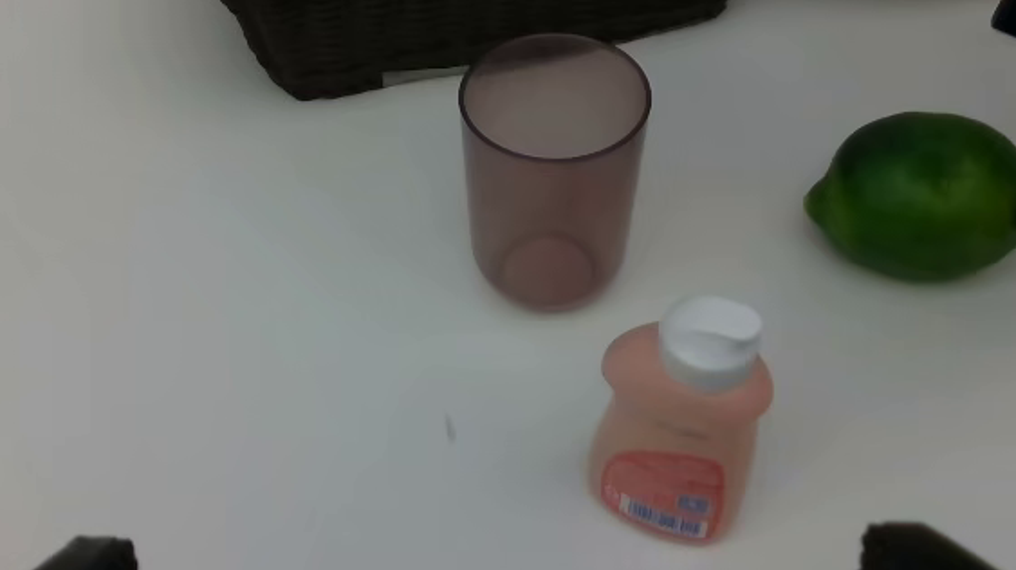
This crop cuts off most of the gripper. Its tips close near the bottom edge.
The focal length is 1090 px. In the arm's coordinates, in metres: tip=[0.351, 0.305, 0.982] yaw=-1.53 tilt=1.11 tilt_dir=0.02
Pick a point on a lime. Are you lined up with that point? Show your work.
Lime: at (926, 195)
Spot straight below the gripper: below the image
Offset right in the image ~ 0.182 m
Offset up in the image ~ 0.245 m
Image right, in the arm's axes = (cos(yaw), sin(yaw)) = (cos(-1.53), sin(-1.53)) = (0.041, -0.999)
Image up, in the arm's axes = (-sin(yaw), cos(yaw)) = (0.999, 0.041)
Move = offset right * image right + offset up * image up = 0.182 * (0.041, -0.999) + 0.245 * (0.999, 0.041) = (0.252, -0.172) m
New position = tip + move = (0.351, 0.305) + (0.252, -0.172) = (0.603, 0.133) m
Length of the move = sqrt(0.252**2 + (-0.172)**2) = 0.305 m
Lined up (within 0.02 m)? 0.305 >= 0.02, so no
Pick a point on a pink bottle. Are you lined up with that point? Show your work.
Pink bottle: at (683, 417)
Spot straight below the gripper: below the image
Offset right in the image ~ 0.068 m
Offset up in the image ~ 0.127 m
Image right, in the arm's axes = (cos(yaw), sin(yaw)) = (cos(-1.53), sin(-1.53)) = (0.041, -0.999)
Image up, in the arm's axes = (-sin(yaw), cos(yaw)) = (0.999, 0.041)
Move = offset right * image right + offset up * image up = 0.068 * (0.041, -0.999) + 0.127 * (0.999, 0.041) = (0.130, -0.063) m
New position = tip + move = (0.351, 0.305) + (0.130, -0.063) = (0.481, 0.242) m
Length of the move = sqrt(0.130**2 + (-0.063)**2) = 0.144 m
Lined up (within 0.02 m)? 0.144 >= 0.02, so no
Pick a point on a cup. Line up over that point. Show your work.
Cup: at (554, 166)
Spot straight below the gripper: below the image
Offset right in the image ~ 0.035 m
Offset up in the image ~ 0.219 m
Image right, in the arm's axes = (cos(yaw), sin(yaw)) = (cos(-1.53), sin(-1.53)) = (0.041, -0.999)
Image up, in the arm's axes = (-sin(yaw), cos(yaw)) = (0.999, 0.041)
Move = offset right * image right + offset up * image up = 0.035 * (0.041, -0.999) + 0.219 * (0.999, 0.041) = (0.220, -0.026) m
New position = tip + move = (0.351, 0.305) + (0.220, -0.026) = (0.571, 0.279) m
Length of the move = sqrt(0.220**2 + (-0.026)**2) = 0.222 m
Lined up already (within 0.02 m)? 0.222 >= 0.02, so no
